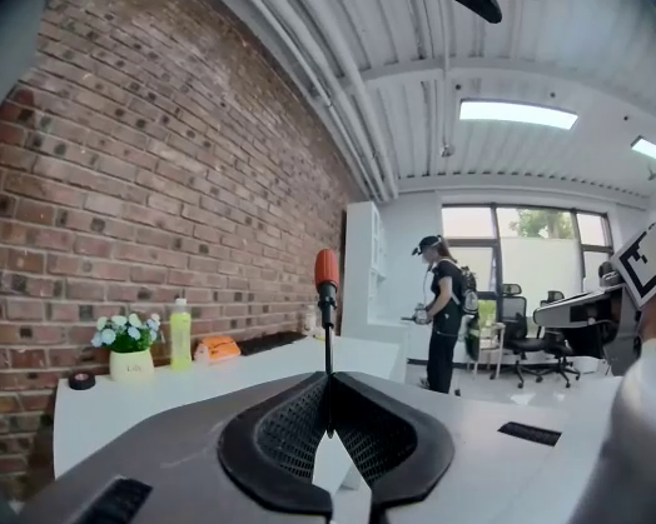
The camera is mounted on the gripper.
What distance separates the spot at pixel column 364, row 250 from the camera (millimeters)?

The camera is 1741mm from the spot at pixel column 364, row 250.

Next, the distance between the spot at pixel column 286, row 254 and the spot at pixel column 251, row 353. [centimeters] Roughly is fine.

Roughly 59cm.

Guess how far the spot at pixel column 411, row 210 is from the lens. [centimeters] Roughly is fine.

Roughly 286cm from the viewpoint.

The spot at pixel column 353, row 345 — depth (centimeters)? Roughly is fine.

It's about 94cm away.

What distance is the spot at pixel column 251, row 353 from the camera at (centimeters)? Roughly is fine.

It's about 68cm away.

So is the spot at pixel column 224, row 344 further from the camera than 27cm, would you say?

yes

